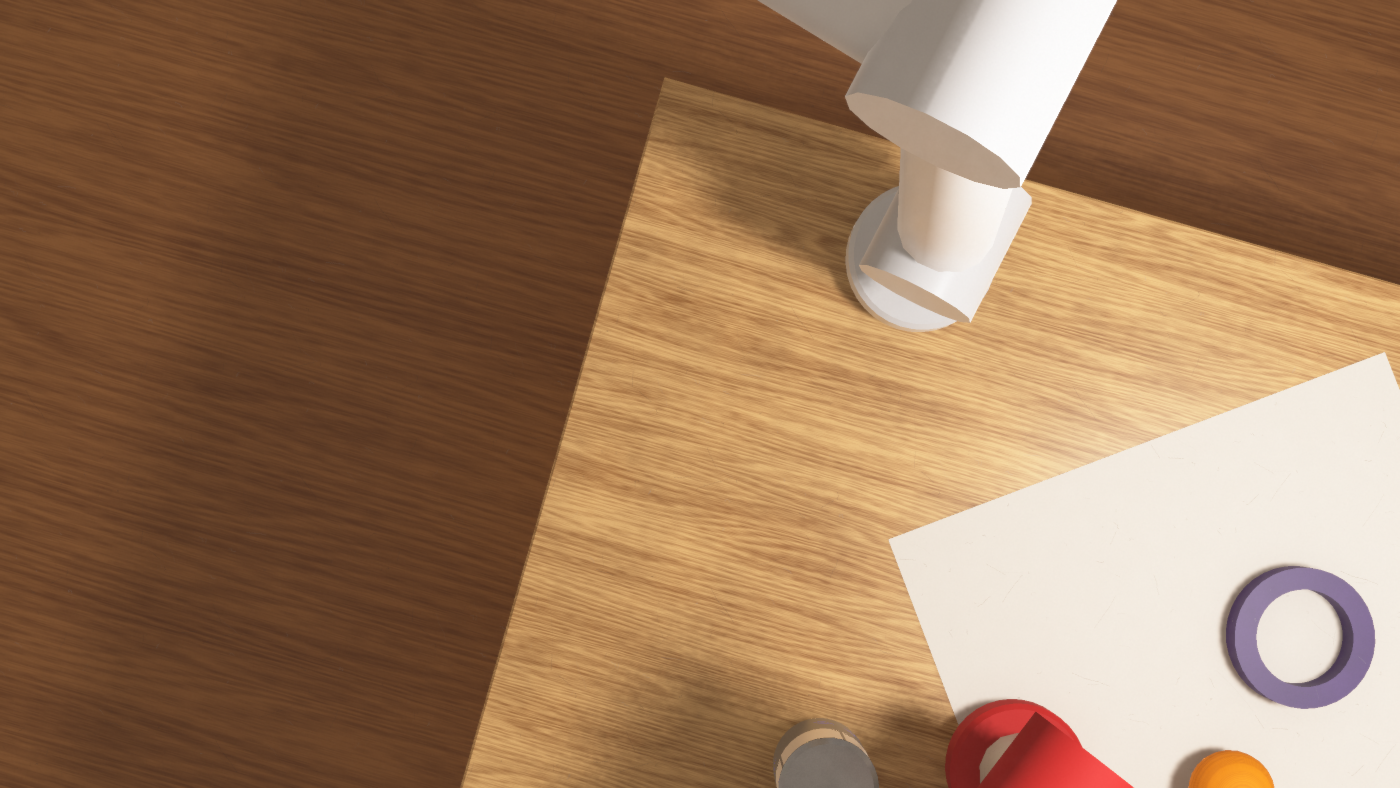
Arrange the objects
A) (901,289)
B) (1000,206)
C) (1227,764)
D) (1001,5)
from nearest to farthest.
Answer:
(1001,5) → (1000,206) → (901,289) → (1227,764)

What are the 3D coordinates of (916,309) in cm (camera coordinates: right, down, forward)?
(16.9, -6.6, 140.2)

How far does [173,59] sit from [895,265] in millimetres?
1205

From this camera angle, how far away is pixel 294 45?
2.123 m

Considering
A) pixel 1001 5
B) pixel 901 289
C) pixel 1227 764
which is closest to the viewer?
pixel 1001 5

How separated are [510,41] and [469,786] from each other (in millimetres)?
1012

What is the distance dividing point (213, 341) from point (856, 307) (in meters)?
0.969

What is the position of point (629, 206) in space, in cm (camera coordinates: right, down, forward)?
(-5.7, -15.1, 144.1)

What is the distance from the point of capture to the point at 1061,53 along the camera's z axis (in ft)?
2.555

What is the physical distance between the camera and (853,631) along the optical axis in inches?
56.20

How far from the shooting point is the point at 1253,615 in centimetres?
140.3

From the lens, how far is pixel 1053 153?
83.39 inches

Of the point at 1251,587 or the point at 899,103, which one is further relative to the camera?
the point at 1251,587

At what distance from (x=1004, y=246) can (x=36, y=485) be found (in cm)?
132.1

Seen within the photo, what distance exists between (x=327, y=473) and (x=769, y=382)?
0.837 metres

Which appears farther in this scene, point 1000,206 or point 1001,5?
point 1000,206

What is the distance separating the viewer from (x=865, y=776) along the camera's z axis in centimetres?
131.4

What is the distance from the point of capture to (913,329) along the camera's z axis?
140.9cm

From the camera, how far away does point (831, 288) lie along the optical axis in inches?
56.62

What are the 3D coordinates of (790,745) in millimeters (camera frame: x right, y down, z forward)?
(68, 265, 1352)

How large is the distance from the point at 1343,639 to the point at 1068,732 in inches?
9.38

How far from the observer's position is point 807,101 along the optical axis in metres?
2.121
